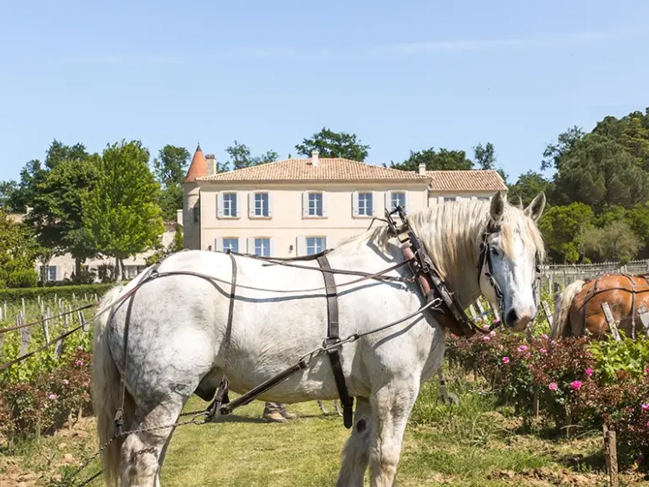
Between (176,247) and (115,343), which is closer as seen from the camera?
(115,343)

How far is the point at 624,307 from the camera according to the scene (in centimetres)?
1124

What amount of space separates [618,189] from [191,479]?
6517 centimetres

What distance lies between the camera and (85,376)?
1094 cm

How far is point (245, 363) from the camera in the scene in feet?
17.2

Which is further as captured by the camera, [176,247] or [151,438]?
[176,247]

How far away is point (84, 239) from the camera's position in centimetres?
5886

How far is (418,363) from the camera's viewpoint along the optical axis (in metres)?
5.43

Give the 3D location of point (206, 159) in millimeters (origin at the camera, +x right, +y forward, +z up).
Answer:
(-8084, 52452, 5783)

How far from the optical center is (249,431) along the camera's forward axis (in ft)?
32.0

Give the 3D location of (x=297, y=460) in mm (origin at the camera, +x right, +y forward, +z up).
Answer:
(-281, 7968, -2271)

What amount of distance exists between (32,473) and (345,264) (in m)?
4.70

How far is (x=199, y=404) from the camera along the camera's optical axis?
12742 millimetres

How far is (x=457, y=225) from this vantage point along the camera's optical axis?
5.67 meters

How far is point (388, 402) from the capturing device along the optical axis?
5303mm

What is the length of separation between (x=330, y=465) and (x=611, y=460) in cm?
342

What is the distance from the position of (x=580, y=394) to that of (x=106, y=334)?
14.7ft

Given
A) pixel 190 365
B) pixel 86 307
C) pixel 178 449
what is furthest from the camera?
pixel 178 449

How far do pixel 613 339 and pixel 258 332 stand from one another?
606 centimetres

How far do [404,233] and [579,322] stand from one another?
6.45m

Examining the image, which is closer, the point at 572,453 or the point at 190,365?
the point at 190,365

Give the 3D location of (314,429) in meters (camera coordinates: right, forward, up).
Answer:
(-0.12, 9.57, -2.33)

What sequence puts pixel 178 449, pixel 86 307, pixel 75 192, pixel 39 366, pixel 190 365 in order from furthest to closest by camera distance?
pixel 75 192 > pixel 39 366 > pixel 178 449 > pixel 86 307 > pixel 190 365
